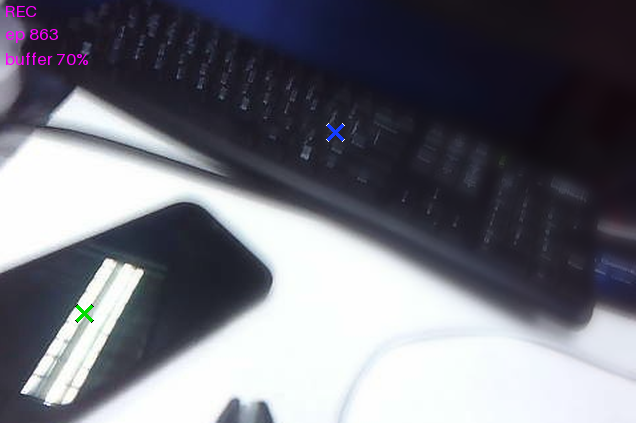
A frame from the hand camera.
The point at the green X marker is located 8.6 inches from the end effector's fingertips.
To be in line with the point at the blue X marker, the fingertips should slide 1.1 inches to the right.
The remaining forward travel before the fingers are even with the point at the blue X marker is 13.6 inches.
